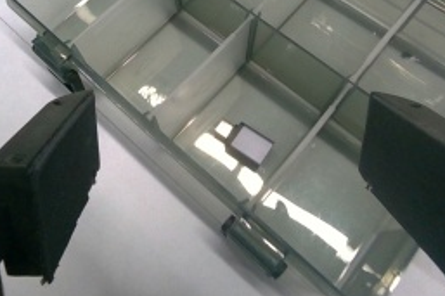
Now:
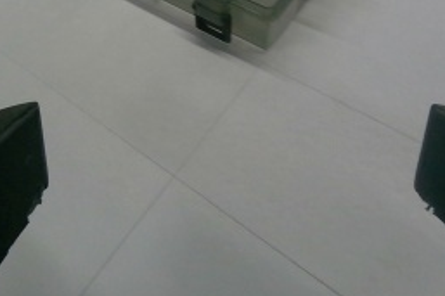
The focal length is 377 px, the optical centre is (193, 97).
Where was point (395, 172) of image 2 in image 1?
out of view
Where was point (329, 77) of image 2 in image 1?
out of view
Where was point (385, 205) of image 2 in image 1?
out of view
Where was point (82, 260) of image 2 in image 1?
out of view
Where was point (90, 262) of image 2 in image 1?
out of view
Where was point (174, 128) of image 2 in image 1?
out of view
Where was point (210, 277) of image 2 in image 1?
out of view
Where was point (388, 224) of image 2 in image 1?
out of view
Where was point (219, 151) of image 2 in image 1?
out of view
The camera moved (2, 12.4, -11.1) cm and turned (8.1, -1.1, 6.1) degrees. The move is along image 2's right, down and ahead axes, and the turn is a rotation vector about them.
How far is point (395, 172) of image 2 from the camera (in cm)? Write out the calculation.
In image 1: out of view, so can't triangulate
Depth: about 19.9 cm
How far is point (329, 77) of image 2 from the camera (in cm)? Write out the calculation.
In image 1: out of view, so can't triangulate
Depth: about 23.3 cm
